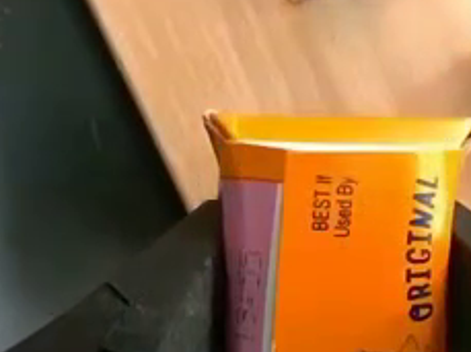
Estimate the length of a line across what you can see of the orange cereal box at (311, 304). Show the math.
Actual span ≈ 2.7 cm
Endpoints: (229, 304), (445, 304)
Apparent span = 445 - 229 = 216 px
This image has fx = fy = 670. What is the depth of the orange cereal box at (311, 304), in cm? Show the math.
Depth = focal length × actual span / apparent span = 670 × 2.7 / 216 = 8.4 cm
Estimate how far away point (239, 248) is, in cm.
8.5
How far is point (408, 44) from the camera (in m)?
0.260
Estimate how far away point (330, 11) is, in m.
0.251
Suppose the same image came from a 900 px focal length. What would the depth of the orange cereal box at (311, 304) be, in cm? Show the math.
Depth = focal length × actual span / apparent span = 900 × 2.7 / 216 = 11.2 cm
